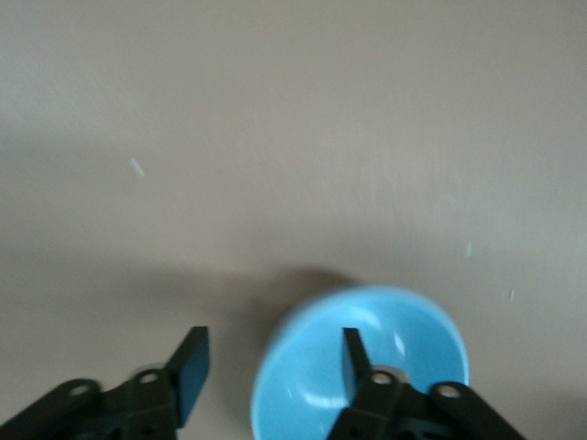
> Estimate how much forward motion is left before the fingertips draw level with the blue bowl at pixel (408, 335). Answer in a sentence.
Along where the gripper points, the separation between its tips and the blue bowl at pixel (408, 335) is 7.3 centimeters.
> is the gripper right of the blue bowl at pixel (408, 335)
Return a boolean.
False
